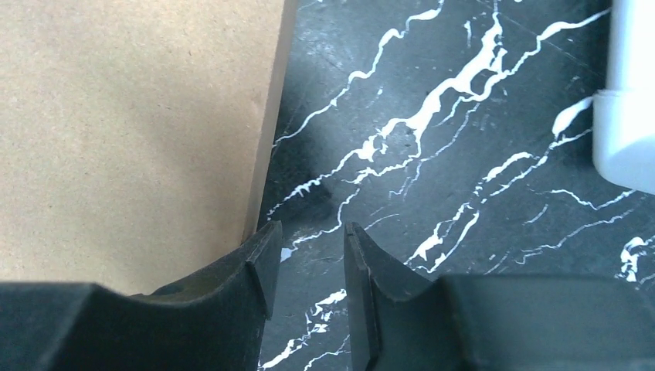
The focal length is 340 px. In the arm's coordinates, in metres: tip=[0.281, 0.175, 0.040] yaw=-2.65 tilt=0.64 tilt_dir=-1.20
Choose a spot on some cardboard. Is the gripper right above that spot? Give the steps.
Cardboard: at (142, 80)
Where the gripper would land: (307, 210)
Error right in the picture ≈ -0.071 m
Error up in the picture ≈ 0.064 m
Picture right, in the arm's axes = (cos(yaw), sin(yaw)) = (cos(-2.65), sin(-2.65)) = (-0.882, -0.472)
Picture up, in the arm's axes = (-sin(yaw), cos(yaw)) = (0.472, -0.882)
Move = error right × picture right + error up × picture up = -0.071 × (-0.882, -0.472) + 0.064 × (0.472, -0.882) = (0.093, -0.023) m
Target = tip + move = (0.281, 0.175) + (0.093, -0.023) = (0.374, 0.152) m
Distance to move = √(0.093² + (-0.023)²) = 0.096 m
Lined up (within 0.02 m)? 0.096 ≥ 0.02, so no
